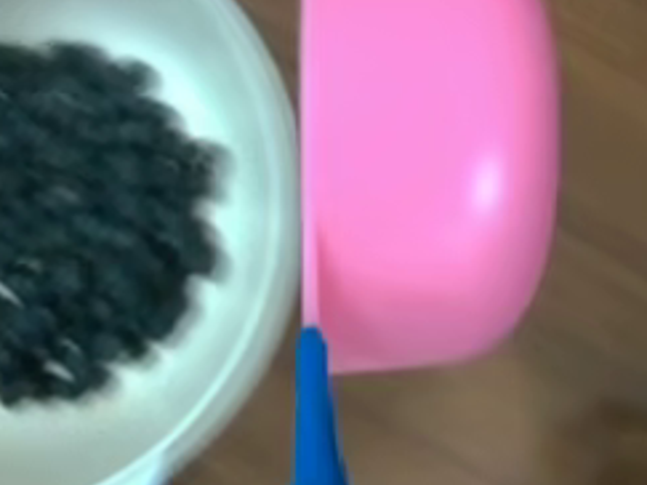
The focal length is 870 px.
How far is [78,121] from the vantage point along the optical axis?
279mm

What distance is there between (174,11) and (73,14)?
1.85 inches

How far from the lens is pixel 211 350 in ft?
0.85

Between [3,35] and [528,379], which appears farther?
[528,379]

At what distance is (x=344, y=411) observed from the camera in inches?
12.89

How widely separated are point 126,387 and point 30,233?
2.27 inches

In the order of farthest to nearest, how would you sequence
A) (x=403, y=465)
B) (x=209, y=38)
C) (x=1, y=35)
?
(x=403, y=465) > (x=1, y=35) > (x=209, y=38)

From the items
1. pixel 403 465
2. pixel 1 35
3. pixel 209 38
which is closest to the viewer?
pixel 209 38

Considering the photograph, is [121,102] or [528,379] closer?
[121,102]

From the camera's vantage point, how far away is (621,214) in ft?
1.11

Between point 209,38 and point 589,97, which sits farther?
point 589,97

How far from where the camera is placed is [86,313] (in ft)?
0.90

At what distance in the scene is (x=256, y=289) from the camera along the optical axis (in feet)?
0.78

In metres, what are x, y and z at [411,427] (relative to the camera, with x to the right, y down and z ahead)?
(0.034, 0.070, 0.329)

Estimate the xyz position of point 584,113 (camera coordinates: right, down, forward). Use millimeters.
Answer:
(103, -51, 339)

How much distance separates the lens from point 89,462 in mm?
239

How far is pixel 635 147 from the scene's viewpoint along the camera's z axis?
0.34 metres

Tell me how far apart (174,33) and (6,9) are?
60 millimetres

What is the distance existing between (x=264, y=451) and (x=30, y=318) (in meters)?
0.10

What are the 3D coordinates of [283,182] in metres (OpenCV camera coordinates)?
(-0.010, -0.016, 0.225)

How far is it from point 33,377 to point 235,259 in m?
0.07

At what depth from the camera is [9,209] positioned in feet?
0.90

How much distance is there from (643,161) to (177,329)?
0.639ft
